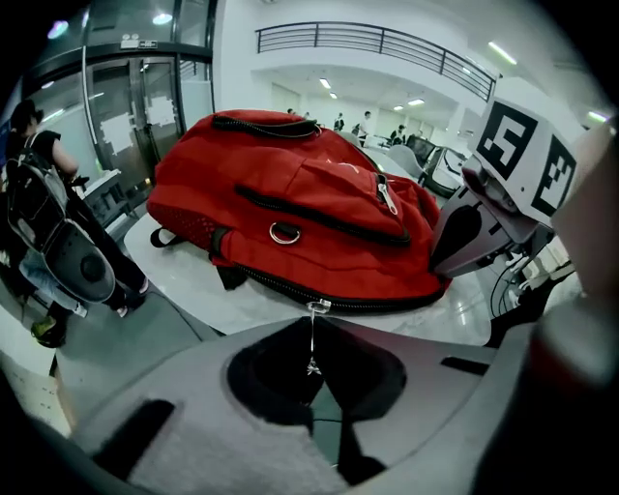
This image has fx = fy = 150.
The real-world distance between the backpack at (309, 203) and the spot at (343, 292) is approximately 9 centimetres.
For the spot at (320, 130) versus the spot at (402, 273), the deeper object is the spot at (320, 130).
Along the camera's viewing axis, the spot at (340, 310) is 12 centimetres out.
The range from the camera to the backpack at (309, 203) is 13 centimetres.
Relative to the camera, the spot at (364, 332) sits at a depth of 7 centimetres.
